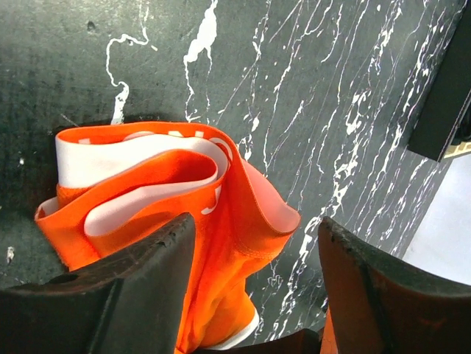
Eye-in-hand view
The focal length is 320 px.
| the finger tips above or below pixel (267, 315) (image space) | above |
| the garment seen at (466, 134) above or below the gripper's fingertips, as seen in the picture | above |
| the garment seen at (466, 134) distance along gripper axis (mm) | 222 |
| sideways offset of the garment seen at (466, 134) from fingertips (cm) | right by 26.7 |
